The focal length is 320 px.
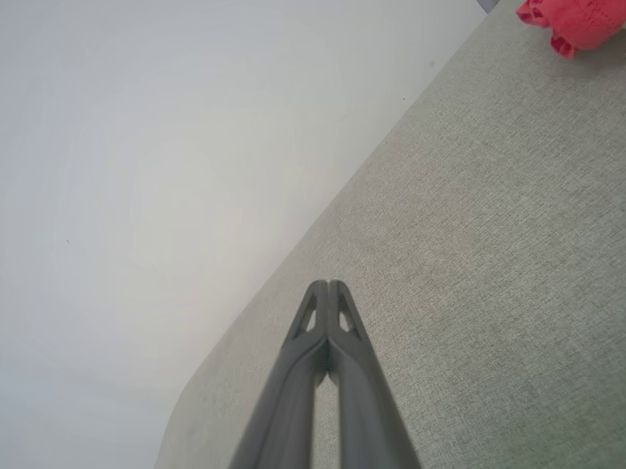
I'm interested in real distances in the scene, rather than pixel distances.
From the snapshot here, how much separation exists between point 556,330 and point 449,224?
9.2cm

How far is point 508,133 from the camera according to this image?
0.205m

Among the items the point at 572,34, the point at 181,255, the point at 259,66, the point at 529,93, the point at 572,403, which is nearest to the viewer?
the point at 572,403

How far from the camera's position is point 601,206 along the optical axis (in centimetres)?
13.8

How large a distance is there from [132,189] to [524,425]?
634mm

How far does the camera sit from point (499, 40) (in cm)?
27.3

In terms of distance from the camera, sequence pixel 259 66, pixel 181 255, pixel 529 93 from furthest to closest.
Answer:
pixel 181 255
pixel 259 66
pixel 529 93

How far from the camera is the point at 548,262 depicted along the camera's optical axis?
147 mm

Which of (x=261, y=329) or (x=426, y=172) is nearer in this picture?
(x=426, y=172)

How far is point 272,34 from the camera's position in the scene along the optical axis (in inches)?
18.99

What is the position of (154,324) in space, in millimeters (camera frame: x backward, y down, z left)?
(-708, 198, 344)

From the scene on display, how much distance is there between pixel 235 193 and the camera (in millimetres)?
607

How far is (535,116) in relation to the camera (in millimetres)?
194

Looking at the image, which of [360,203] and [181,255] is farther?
[181,255]

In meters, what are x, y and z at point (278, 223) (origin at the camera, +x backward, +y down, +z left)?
(-0.646, -0.022, 0.069)

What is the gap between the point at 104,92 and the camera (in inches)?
18.22

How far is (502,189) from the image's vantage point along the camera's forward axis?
0.618 ft

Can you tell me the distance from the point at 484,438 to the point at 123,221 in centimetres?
64.4

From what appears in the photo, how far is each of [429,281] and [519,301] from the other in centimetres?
5.7

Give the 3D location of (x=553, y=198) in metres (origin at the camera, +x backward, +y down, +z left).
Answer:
(-0.159, -0.019, -0.124)

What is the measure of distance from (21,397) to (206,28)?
902 mm

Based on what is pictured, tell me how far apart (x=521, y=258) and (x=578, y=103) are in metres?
0.098
